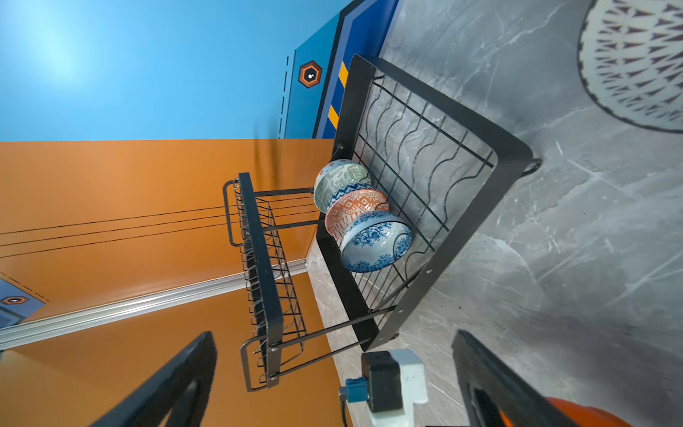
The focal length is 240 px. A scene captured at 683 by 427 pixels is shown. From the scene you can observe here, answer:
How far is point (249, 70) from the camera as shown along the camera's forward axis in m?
0.399

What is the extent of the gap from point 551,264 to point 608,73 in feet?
0.510

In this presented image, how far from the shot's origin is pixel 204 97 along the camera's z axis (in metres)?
0.406

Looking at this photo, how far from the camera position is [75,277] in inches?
24.58

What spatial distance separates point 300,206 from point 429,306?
466 mm

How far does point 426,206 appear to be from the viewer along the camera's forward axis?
1.101 ft

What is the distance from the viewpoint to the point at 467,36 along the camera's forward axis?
27.8 centimetres

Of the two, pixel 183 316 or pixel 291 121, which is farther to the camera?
pixel 183 316

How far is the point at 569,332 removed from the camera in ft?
0.731

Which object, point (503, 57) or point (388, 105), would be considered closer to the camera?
point (503, 57)

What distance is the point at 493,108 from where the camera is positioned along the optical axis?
261 millimetres

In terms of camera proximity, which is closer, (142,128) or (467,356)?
(467,356)

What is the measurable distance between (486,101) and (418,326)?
33.5 centimetres

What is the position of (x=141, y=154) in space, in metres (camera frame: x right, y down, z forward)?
(-0.353, -0.090, 0.441)

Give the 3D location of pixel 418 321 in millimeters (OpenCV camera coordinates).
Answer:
(145, 183, 410)

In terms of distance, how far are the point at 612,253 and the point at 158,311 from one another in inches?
42.33

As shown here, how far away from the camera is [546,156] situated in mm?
223
